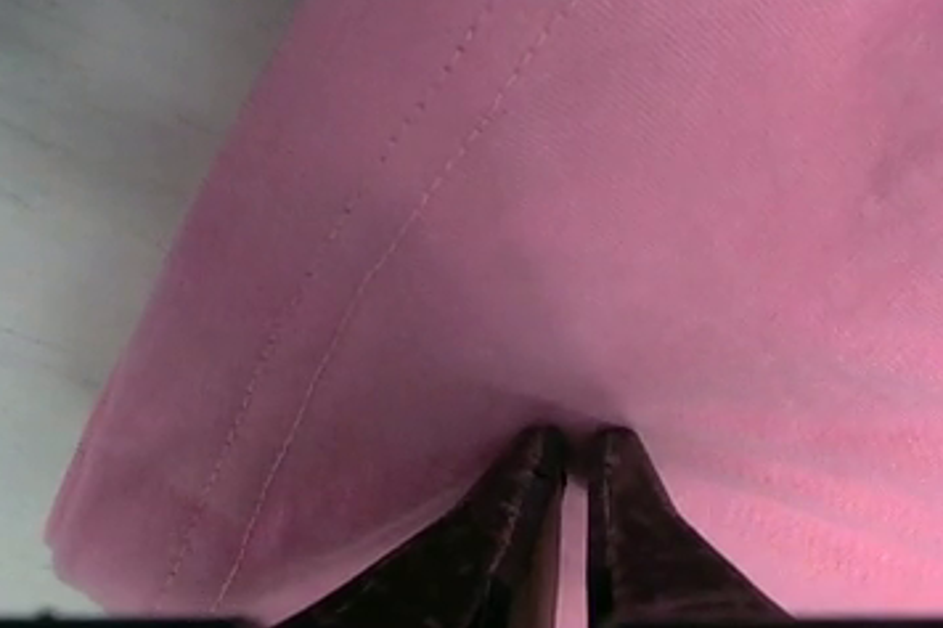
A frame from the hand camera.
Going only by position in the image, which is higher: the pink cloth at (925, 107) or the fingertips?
In the image, the pink cloth at (925, 107) appears higher than the fingertips.
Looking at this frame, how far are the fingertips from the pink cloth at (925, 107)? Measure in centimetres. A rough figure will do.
About 7 centimetres from the pink cloth at (925, 107).
